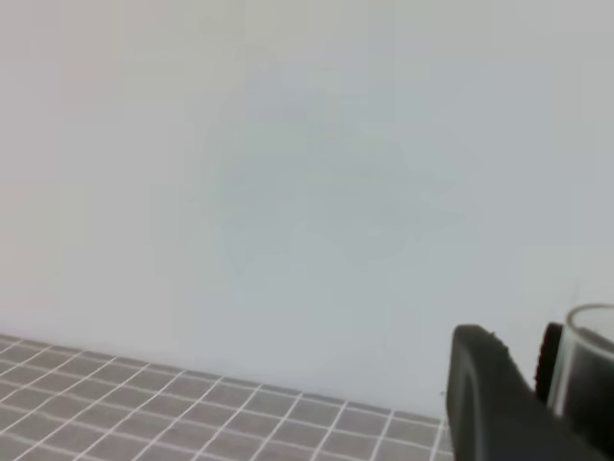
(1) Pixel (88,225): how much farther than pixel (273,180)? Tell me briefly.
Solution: Just about 0.093 metres.
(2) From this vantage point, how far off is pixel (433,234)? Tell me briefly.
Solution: Looks like 0.517 metres.
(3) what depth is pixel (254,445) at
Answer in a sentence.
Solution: The depth is 0.510 metres.
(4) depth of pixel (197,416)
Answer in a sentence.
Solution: It's roughly 0.554 metres from the lens.
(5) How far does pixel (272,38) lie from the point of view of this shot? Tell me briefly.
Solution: 0.523 metres or so.
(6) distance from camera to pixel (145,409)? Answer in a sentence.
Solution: I'd say 0.566 metres.
